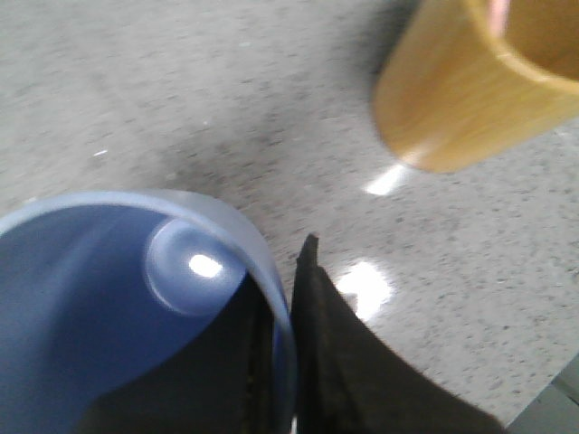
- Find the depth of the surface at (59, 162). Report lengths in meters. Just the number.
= 0.256
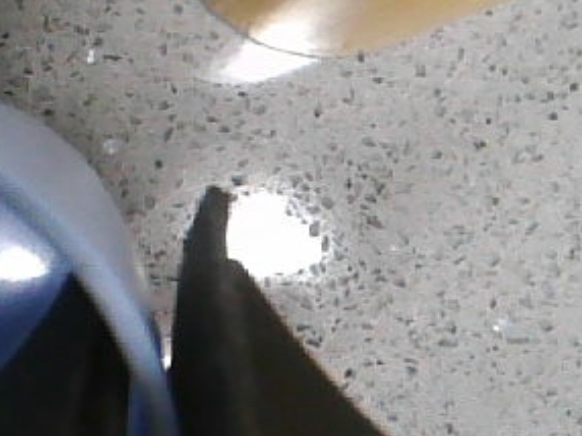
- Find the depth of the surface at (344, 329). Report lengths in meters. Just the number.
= 0.228
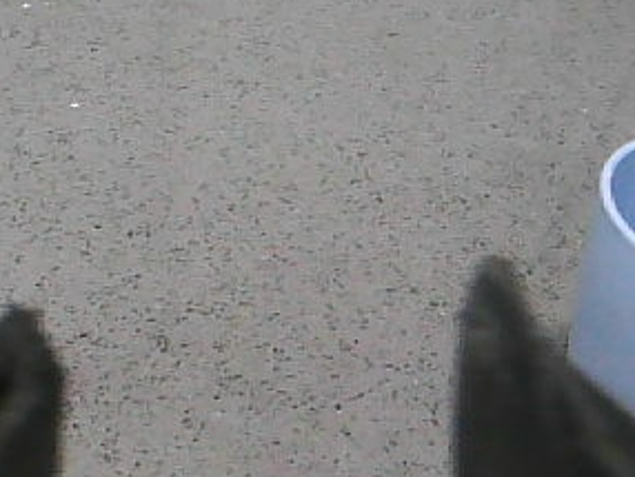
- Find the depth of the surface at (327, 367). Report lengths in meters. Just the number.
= 0.391
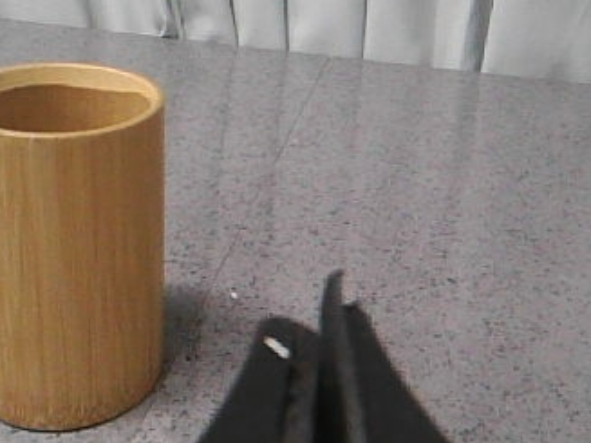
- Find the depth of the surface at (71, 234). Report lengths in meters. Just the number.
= 0.330
